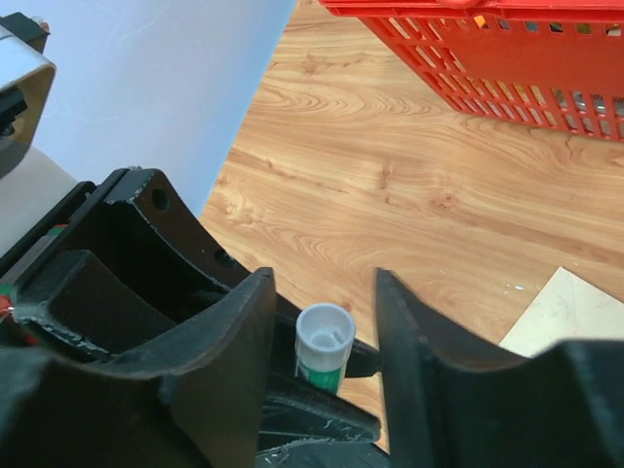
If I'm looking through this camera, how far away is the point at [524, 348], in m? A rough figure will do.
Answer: 0.39m
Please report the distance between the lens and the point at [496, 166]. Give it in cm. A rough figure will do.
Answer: 45cm
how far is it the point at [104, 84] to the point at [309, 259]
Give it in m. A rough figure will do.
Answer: 0.40m
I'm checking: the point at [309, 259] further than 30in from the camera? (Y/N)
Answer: N
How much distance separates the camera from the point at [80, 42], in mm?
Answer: 581mm
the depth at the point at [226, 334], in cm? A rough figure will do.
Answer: 9cm
